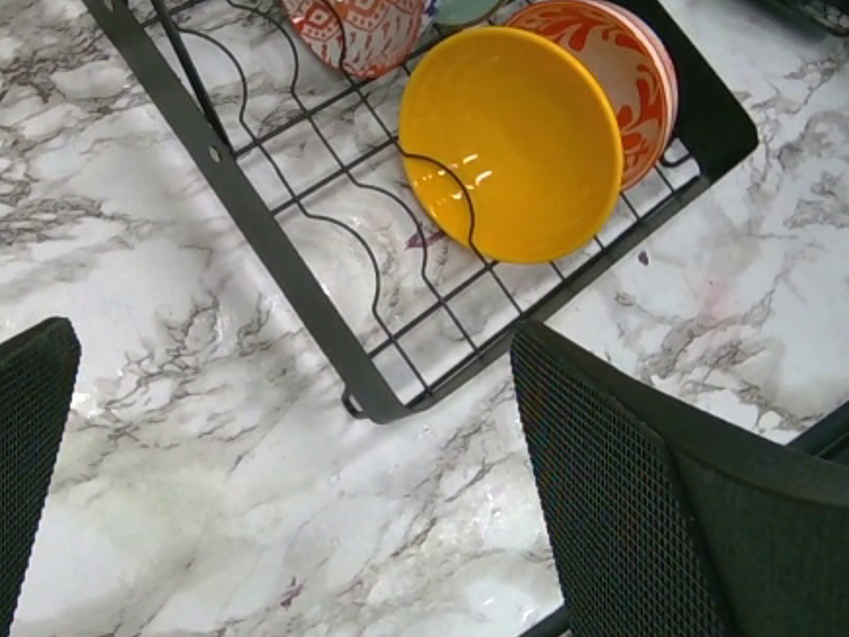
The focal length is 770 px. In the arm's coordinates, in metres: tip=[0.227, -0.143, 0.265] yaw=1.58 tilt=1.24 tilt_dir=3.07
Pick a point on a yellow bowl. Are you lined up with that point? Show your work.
Yellow bowl: pixel (501, 106)
Going straight down, the gripper lands at: (199, 453)
Gap right in the picture ~ 0.141 m
Gap up in the picture ~ 0.170 m
Picture right, in the arm's axes = (cos(yaw), sin(yaw)) = (cos(1.58), sin(1.58)) = (-0.009, 1.000)
Picture up, in the arm's axes = (-sin(yaw), cos(yaw)) = (-1.000, -0.009)
Move = gap right * picture right + gap up * picture up = 0.141 * (-0.009, 1.000) + 0.170 * (-1.000, -0.009) = (-0.171, 0.139) m
Goal = tip + move = (0.227, -0.143) + (-0.171, 0.139) = (0.056, -0.004) m
Distance to move = sqrt((-0.171)**2 + 0.139**2) = 0.220 m
Lined up (within 0.02 m)? 0.220 >= 0.02, so no
